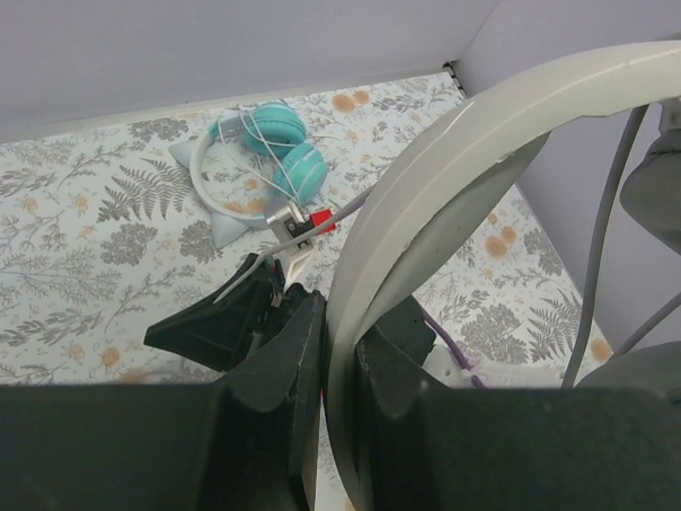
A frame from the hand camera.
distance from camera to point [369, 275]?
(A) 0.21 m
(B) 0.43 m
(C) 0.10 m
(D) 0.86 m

(C)

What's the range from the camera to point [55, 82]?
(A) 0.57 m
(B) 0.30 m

(A)

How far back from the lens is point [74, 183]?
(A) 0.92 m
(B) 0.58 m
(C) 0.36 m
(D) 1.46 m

(B)

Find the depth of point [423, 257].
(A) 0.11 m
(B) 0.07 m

(A)

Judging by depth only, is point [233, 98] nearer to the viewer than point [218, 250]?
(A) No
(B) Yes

(A)

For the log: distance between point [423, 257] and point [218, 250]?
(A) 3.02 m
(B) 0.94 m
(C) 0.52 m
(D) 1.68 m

(C)

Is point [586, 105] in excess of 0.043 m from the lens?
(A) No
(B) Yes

(B)

